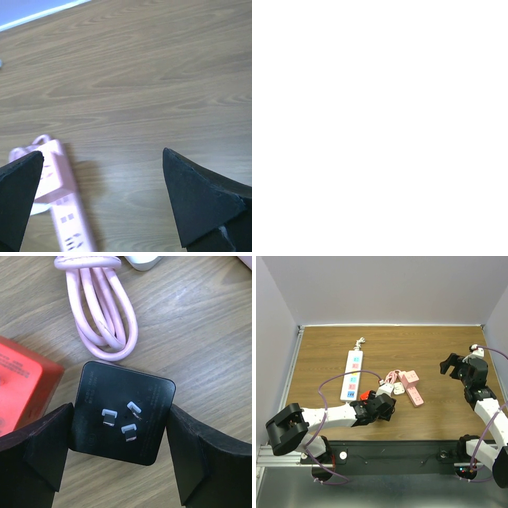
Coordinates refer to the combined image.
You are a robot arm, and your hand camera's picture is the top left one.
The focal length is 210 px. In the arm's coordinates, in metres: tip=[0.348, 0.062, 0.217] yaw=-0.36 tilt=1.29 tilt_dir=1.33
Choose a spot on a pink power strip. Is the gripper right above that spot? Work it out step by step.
Pink power strip: pixel (66, 215)
Spot straight below the gripper: (155, 184)
Offset right in the picture ≈ -0.136 m
Offset up in the picture ≈ -0.043 m
Picture right, in the arm's axes = (cos(yaw), sin(yaw)) = (cos(-0.36), sin(-0.36)) = (0.936, -0.352)
Picture up, in the arm's axes = (-sin(yaw), cos(yaw)) = (0.352, 0.936)
Move = offset right × picture right + offset up × picture up = -0.136 × (0.936, -0.352) + (-0.043) × (0.352, 0.936) = (-0.142, 0.008) m
New position = tip + move = (0.348, 0.062) + (-0.142, 0.008) = (0.206, 0.070) m
Distance to move = √((-0.142)² + 0.008²) = 0.142 m
Lined up (within 0.02 m)? 0.142 ≥ 0.02, so no
